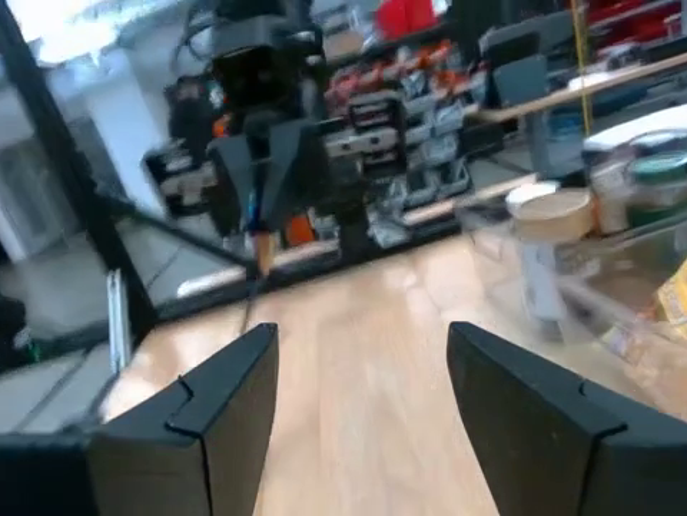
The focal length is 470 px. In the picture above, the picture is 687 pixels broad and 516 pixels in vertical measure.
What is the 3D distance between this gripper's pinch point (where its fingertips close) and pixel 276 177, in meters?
0.192

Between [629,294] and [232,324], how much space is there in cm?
47.9

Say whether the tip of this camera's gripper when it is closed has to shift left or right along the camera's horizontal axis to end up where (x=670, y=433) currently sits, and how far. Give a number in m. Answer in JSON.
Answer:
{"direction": "right", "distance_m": 0.037}

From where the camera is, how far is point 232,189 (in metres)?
0.291

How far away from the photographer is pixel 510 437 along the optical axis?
80 millimetres

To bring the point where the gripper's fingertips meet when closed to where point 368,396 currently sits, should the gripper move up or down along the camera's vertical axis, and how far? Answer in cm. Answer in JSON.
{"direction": "down", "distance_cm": 10.5}

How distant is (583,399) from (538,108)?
227.5cm

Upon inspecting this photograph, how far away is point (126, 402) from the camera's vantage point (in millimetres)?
532

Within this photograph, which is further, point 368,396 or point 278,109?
point 368,396

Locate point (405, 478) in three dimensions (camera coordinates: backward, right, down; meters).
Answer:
(-0.320, 0.042, 0.152)

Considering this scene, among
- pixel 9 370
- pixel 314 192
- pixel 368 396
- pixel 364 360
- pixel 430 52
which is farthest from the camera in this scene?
pixel 430 52

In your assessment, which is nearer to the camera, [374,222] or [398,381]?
[398,381]

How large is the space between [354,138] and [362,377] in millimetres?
236

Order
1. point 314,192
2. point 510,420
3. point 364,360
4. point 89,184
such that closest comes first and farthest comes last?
point 510,420 → point 314,192 → point 364,360 → point 89,184

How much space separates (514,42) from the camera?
2064mm

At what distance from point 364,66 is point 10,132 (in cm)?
382.7

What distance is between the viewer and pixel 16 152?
419.1cm

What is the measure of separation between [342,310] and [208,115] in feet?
7.344

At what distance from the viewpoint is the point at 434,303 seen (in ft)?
1.763

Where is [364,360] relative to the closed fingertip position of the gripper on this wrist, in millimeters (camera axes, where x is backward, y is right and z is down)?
(-361, 16, 85)

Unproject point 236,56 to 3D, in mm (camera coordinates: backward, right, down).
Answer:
(-296, -70, -131)

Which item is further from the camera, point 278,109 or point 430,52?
point 430,52

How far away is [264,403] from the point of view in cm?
8.7

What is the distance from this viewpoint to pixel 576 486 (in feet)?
0.208

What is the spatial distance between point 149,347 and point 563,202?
573mm

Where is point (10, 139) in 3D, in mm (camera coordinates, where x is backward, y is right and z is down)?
(-4140, -3140, -1114)

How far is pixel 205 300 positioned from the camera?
0.729 meters
